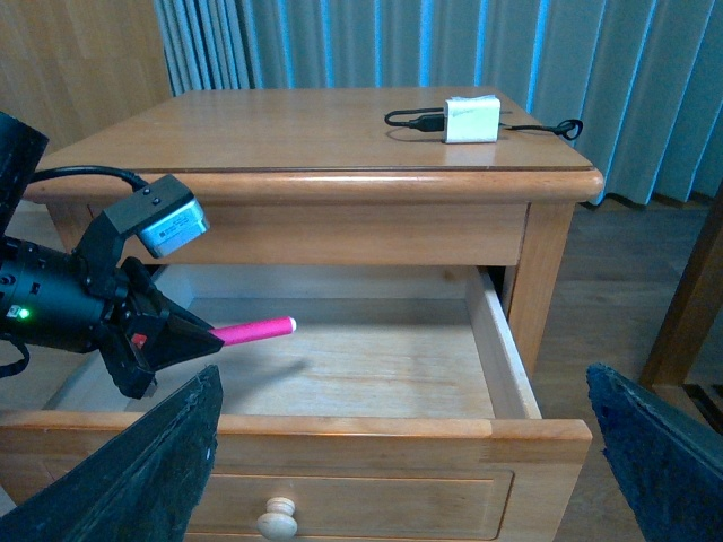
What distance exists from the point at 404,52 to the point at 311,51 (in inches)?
11.71

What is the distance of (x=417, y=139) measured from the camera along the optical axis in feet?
1.426

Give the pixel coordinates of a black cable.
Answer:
(428, 123)

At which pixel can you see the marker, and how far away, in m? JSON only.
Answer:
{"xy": [254, 330], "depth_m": 0.364}

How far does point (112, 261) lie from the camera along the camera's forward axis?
0.857 ft

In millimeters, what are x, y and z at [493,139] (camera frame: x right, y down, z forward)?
(122, -128, 419)

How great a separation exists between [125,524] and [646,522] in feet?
0.295

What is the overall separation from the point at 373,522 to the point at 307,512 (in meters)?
0.044

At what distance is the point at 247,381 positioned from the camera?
43.3 centimetres

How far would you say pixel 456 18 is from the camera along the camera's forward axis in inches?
54.17

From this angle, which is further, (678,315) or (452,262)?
(678,315)

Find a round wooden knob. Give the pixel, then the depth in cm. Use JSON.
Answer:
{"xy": [277, 525], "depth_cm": 27.4}

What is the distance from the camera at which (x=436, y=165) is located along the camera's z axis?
363mm

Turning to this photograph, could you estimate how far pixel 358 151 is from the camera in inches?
15.66

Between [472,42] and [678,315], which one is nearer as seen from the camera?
[678,315]

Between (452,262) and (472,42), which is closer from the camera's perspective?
(452,262)

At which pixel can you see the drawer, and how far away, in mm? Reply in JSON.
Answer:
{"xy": [339, 427], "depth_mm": 256}

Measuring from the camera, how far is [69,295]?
0.254 m

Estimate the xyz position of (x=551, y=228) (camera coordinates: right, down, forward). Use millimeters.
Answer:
(161, -41, 382)

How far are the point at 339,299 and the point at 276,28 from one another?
3.804ft

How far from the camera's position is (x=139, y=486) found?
72 millimetres
